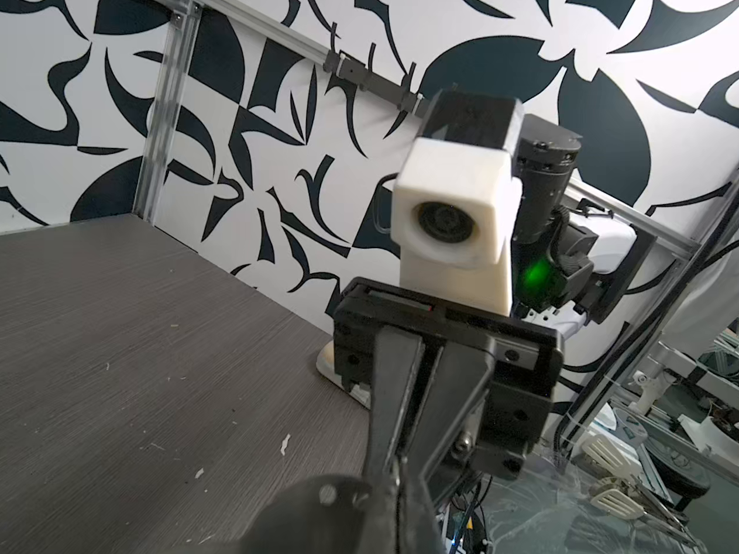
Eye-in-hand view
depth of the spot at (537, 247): 248 mm
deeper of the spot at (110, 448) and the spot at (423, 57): the spot at (423, 57)
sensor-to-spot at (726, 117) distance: 576 mm
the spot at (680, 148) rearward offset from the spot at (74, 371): 95 mm
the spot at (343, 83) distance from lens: 746 mm
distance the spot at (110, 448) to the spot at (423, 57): 700 mm
